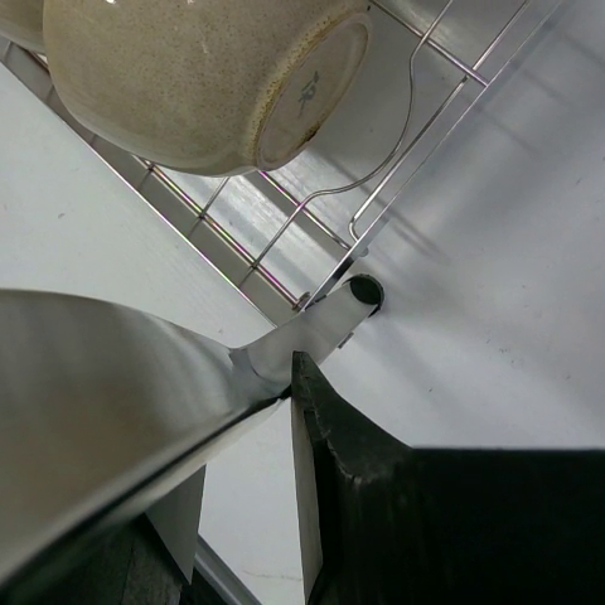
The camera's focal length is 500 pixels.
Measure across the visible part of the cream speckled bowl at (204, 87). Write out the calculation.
Real size ~ 10.5 cm
Edges: (56, 87), (347, 87)
Size in the image = 347 - 56 = 291 px
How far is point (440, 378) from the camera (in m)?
0.260
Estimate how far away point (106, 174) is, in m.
0.322
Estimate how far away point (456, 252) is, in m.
0.243
